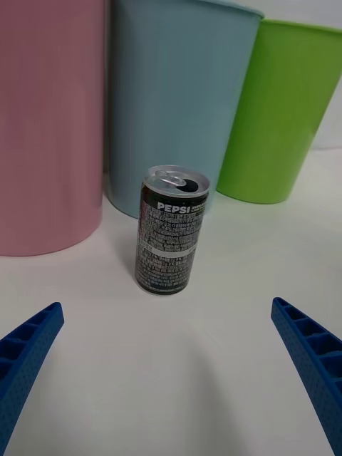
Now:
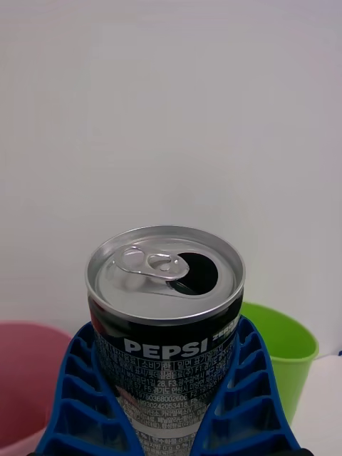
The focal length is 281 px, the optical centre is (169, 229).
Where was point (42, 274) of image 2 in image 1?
out of view
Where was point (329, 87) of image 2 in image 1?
out of view
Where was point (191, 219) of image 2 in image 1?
out of view
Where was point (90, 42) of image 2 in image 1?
out of view
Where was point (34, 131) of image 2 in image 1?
out of view
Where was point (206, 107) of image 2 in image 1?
out of view
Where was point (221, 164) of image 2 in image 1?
out of view
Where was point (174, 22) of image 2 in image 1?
out of view
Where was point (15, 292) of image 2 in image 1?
out of view
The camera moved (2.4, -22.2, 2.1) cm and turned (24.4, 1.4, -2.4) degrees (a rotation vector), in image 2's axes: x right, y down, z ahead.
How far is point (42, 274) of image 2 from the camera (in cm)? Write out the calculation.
In image 1: out of view, so can't triangulate
Depth by eye ~ 33.7 cm
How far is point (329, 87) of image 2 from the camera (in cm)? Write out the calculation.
In image 1: out of view, so can't triangulate
Depth by eye ~ 48.6 cm
